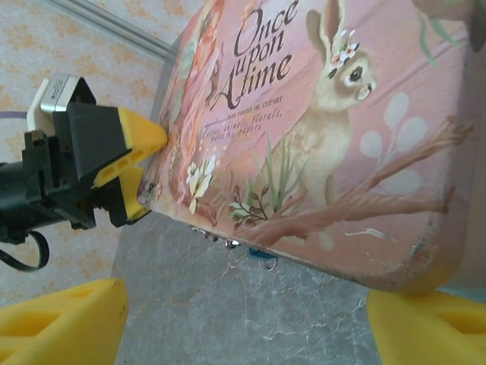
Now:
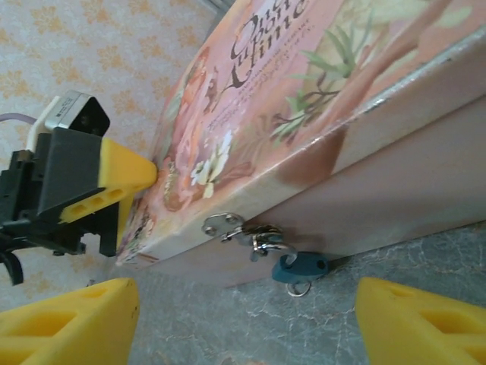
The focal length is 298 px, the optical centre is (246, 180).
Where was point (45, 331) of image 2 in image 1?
on the gripper
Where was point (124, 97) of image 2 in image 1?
hidden
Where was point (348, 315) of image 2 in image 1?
[356, 312]
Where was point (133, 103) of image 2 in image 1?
hidden
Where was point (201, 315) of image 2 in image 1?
[217, 354]
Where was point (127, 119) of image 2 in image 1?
hidden
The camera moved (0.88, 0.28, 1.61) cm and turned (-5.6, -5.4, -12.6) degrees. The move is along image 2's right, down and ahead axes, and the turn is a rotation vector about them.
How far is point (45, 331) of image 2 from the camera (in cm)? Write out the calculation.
Match in image 1: it moves with the camera, so can't triangulate
Depth ≈ 7.2 cm
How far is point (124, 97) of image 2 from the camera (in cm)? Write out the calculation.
Match in image 1: hidden, so can't triangulate
Depth ≈ 66.1 cm
